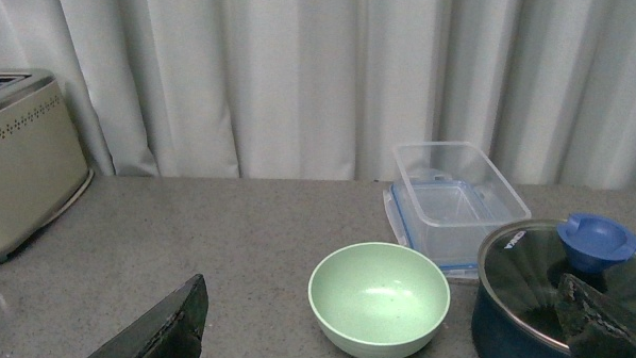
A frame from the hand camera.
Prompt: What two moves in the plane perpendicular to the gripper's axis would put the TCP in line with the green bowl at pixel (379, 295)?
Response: 3.4 cm to the right, 25.8 cm down

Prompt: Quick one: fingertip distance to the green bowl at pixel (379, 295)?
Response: around 37.1 cm

